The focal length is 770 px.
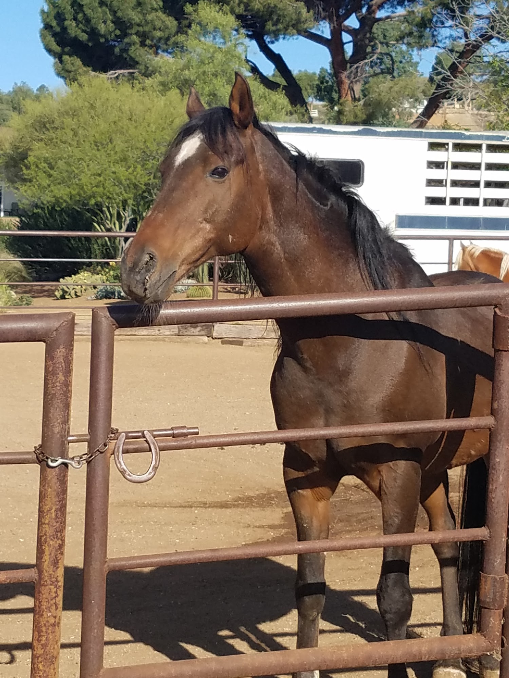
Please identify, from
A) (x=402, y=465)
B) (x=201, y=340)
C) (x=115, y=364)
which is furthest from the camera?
(x=201, y=340)

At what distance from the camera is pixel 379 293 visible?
2139mm

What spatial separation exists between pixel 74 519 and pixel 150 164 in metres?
14.5

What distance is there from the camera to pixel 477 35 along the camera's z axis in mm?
18859

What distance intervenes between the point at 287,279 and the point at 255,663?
4.21ft

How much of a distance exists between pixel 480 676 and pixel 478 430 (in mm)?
1070

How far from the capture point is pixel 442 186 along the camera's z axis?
1385 centimetres

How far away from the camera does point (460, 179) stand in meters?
13.8

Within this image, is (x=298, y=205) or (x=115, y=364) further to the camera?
(x=115, y=364)

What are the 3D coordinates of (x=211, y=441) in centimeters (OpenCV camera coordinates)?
(-11, 27, 204)

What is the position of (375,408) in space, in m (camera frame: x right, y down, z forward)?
(0.42, 0.24, 2.67)

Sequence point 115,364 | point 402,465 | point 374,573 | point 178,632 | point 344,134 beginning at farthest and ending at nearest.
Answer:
point 344,134, point 115,364, point 374,573, point 178,632, point 402,465

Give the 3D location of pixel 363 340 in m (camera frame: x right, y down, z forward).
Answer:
(0.38, 0.00, 2.69)

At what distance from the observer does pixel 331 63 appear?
94.8 ft

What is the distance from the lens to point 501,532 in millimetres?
2215

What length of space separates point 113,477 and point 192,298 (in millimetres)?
8070

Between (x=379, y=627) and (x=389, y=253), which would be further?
(x=379, y=627)

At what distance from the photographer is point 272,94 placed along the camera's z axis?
25.1 metres

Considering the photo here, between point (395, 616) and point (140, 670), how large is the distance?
3.47 ft

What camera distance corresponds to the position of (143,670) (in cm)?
204

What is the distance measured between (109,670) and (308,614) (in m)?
1.13

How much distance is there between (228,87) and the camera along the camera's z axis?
928 inches

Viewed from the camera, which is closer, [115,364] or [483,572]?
[483,572]
